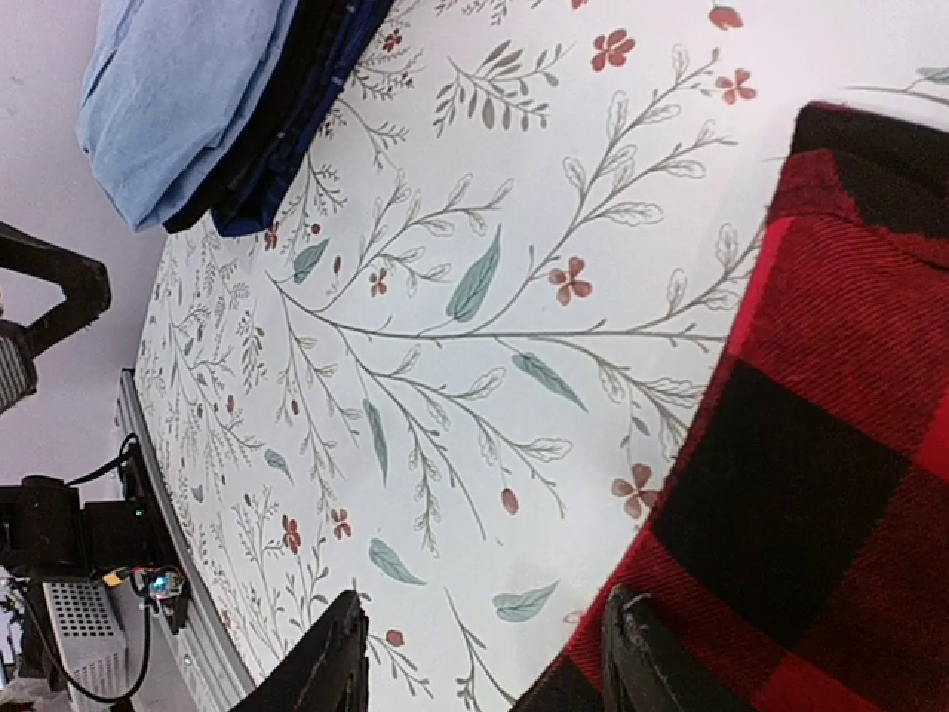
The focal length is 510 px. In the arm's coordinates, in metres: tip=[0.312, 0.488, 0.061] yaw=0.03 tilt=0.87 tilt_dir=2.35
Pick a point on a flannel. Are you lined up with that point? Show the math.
Flannel: at (789, 552)
Going straight down, the gripper lands at: (595, 559)
Error right in the picture ≈ 0.057 m
Error up in the picture ≈ 0.014 m
Picture right, in the arm's axes = (cos(yaw), sin(yaw)) = (cos(0.03), sin(0.03)) = (1.000, 0.030)
Picture up, in the arm's axes = (-sin(yaw), cos(yaw)) = (-0.030, 1.000)
Move = error right * picture right + error up * picture up = 0.057 * (1.000, 0.030) + 0.014 * (-0.030, 1.000) = (0.057, 0.016) m
Target = tip + move = (0.312, 0.488) + (0.057, 0.016) = (0.369, 0.504) m
Length of the move = sqrt(0.057^2 + 0.016^2) = 0.059 m
Lined up (within 0.02 m)? 0.059 >= 0.02, so no
